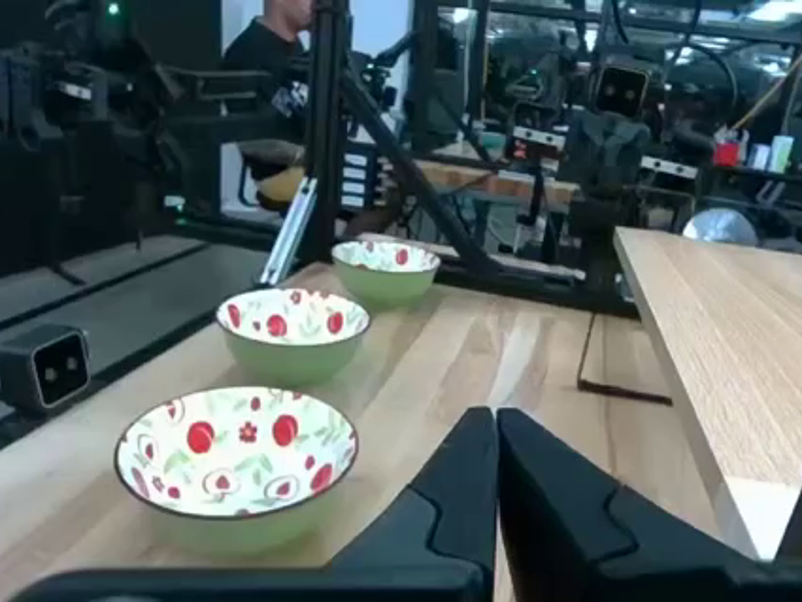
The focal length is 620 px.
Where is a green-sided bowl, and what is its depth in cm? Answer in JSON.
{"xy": [391, 274], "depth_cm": 62.5}
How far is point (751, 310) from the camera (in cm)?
33.0
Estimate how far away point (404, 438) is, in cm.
44.2
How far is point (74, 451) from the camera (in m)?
0.381
